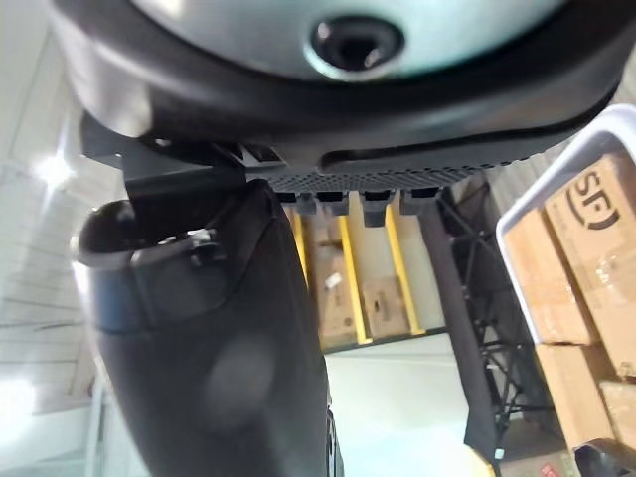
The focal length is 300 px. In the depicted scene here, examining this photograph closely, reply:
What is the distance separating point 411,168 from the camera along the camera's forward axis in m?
0.073

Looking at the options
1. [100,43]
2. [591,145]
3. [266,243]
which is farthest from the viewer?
[591,145]

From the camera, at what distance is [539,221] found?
0.510m

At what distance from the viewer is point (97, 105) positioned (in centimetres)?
5.3

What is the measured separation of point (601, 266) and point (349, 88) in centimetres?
50.7

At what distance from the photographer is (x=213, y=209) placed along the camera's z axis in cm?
6.1

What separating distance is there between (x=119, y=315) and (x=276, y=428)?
43 mm

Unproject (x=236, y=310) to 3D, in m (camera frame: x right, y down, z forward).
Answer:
(-0.017, 0.013, 0.058)

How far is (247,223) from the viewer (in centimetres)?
6.2

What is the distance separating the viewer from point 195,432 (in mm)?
62

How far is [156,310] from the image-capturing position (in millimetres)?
51

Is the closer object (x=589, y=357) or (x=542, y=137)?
(x=542, y=137)

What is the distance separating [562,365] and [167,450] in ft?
2.093

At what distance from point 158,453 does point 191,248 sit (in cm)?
4.5

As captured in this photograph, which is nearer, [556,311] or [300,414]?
[300,414]

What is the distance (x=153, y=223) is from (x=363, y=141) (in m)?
0.044

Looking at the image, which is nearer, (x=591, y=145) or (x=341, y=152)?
(x=341, y=152)

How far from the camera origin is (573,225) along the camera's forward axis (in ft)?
1.431

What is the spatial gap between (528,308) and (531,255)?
114 millimetres

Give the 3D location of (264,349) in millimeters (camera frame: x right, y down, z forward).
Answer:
(-12, 22, 63)

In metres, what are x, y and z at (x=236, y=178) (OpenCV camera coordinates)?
(-0.019, -0.014, 0.064)

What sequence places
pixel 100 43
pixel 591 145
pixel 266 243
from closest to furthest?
pixel 100 43
pixel 266 243
pixel 591 145

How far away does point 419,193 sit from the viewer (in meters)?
0.115
